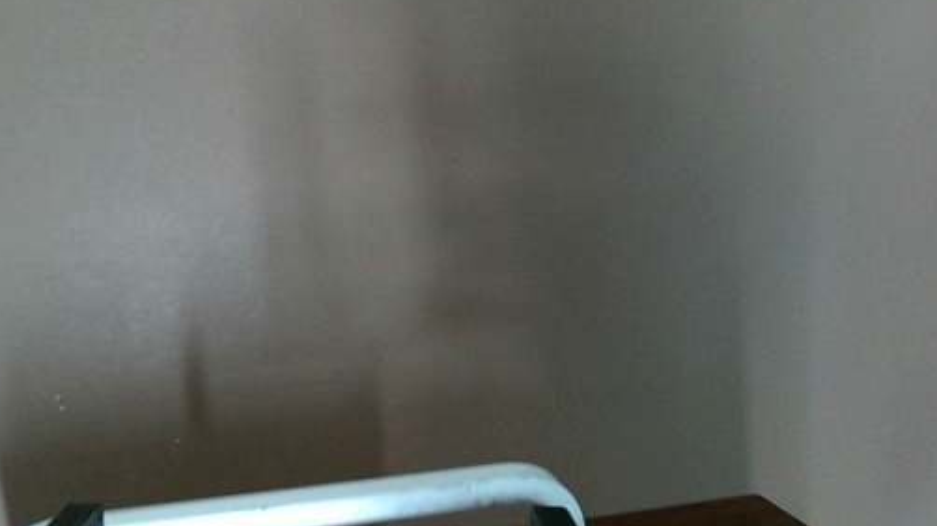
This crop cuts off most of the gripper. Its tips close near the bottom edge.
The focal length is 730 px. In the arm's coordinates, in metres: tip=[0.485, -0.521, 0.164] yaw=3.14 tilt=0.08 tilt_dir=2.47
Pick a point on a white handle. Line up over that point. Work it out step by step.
White handle: pixel (265, 513)
Going straight down, the gripper lands at: (317, 333)
Gap right in the image: about -0.015 m
Gap up in the image: about -0.014 m
Image right, in the arm's axes = (cos(yaw), sin(yaw)) = (cos(3.14), sin(3.14)) = (-1.000, 0.002)
Image up, in the arm's axes = (-sin(yaw), cos(yaw)) = (-0.002, -1.000)
Move = gap right * image right + gap up * image up = -0.015 * (-1.000, 0.002) + (-0.014) * (-0.002, -1.000) = (0.015, 0.014) m
Goal = tip + move = (0.485, -0.521) + (0.015, 0.014) = (0.500, -0.507) m
Length of the move = sqrt(0.015^2 + 0.014^2) = 0.021 m
Lined up before moving (within 0.02 m)? 0.021 >= 0.02, so no
